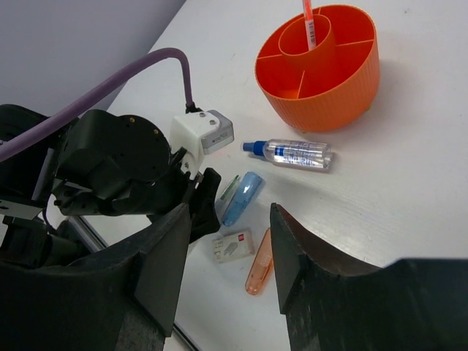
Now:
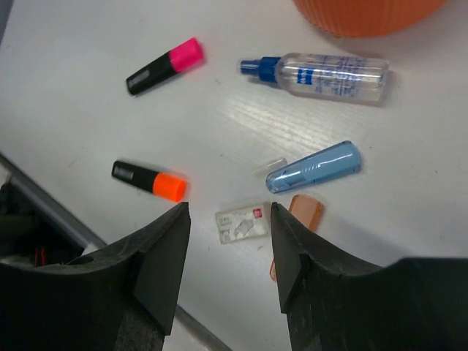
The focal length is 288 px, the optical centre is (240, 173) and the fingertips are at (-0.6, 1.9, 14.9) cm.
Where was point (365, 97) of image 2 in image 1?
[315, 165]
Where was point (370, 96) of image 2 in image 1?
[318, 165]
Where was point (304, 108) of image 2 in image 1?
[280, 173]
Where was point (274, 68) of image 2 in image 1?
[262, 147]
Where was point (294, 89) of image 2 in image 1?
[274, 161]
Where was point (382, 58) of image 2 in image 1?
[327, 143]
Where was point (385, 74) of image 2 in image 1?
[329, 153]
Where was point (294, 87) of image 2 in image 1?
[274, 159]
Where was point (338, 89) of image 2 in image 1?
[298, 160]
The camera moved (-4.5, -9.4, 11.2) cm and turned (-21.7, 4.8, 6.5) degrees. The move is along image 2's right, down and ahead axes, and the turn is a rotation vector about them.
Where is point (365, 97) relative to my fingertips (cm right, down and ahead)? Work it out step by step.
Match in image 1: (315, 165)
Lens distortion: small
With the camera's turn undone = (315, 165) rotated by (21.7, -4.8, -6.5) degrees = (287, 42)
Shift in x = 287 - 365 = -78 px
Pixels from centre = 287 - 240 = 47 px
Depth = (focal length · move right - pixels from centre · move ahead) / shift = (288 · (-4.5) - 47 · 11.2) / (-78) = (-1296 - 526.4) / (-78) = -1822.4 / (-78) = 23.4 cm
Right of the camera = (x - centre x) · depth / focal length = (365 - 240) · 23.4 / 288 = 10.2 cm
Down from the camera = (y - centre y) · depth / focal length = (97 - 173) · 23.4 / 288 = -6.2 cm
From the fingertips = (right, down, depth) - fingertips = (10.2, -6.2, 23.4) - (-0.6, 1.9, 14.9) = (10.8, -8.1, 8.5) cm
Between the fingers? no
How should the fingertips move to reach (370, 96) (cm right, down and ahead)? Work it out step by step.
Match in image 1: (318, 165)
Lens distortion: small
With the camera's turn undone = (318, 165) rotated by (21.7, -4.8, -6.5) degrees = (290, 42)
Shift in x = 290 - 370 = -80 px
Pixels from centre = 290 - 240 = 50 px
Depth = (focal length · move right - pixels from centre · move ahead) / shift = (288 · (-4.5) - 50 · 11.2) / (-80) = (-1296 - 560) / (-80) = -1856 / (-80) = 23.2 cm
Right of the camera = (x - centre x) · depth / focal length = (370 - 240) · 23.2 / 288 = 10.5 cm
Down from the camera = (y - centre y) · depth / focal length = (96 - 173) · 23.2 / 288 = -6.2 cm
From the fingertips = (right, down, depth) - fingertips = (10.5, -6.2, 23.2) - (-0.6, 1.9, 14.9) = (11.1, -8.1, 8.3) cm
Between the fingers? no
